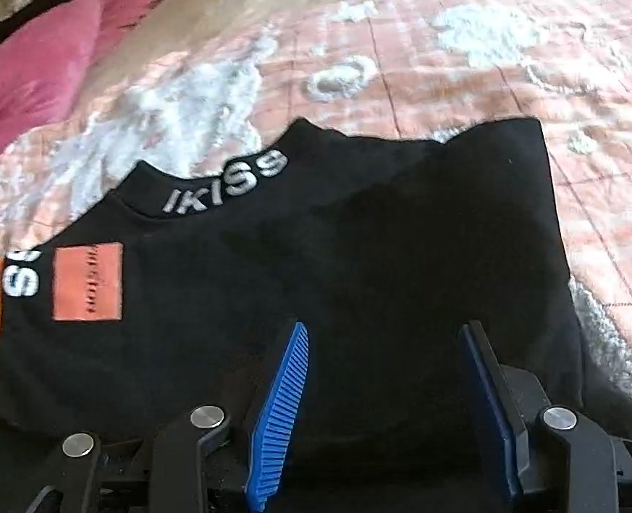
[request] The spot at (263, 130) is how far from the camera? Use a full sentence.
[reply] The spot at (263, 130) sits 33.8 centimetres from the camera.
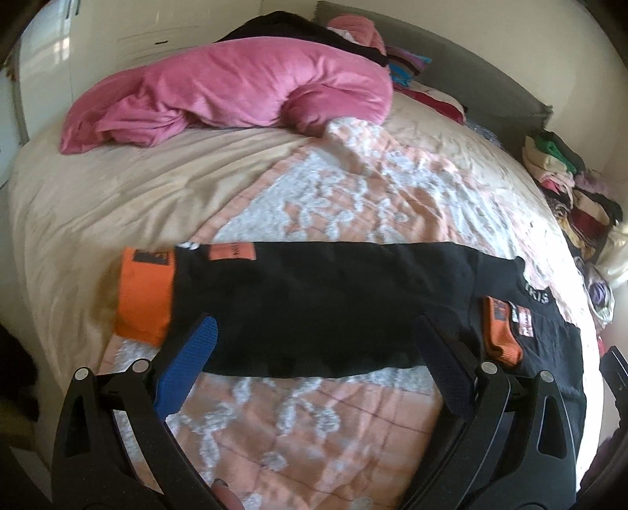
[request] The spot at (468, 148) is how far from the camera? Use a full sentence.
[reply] The spot at (468, 148) sits 82.2 centimetres from the camera.
